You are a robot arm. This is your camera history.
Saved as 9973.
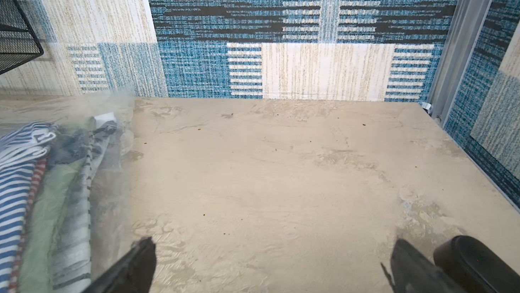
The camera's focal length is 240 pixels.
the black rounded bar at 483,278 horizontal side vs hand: right
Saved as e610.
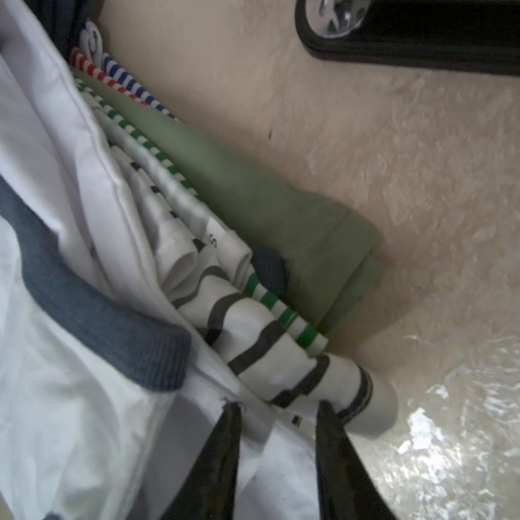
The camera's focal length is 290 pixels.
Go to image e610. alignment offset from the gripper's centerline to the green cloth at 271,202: 0.4 cm left, 5.2 cm up
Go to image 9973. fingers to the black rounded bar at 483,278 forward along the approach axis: 3.2 cm
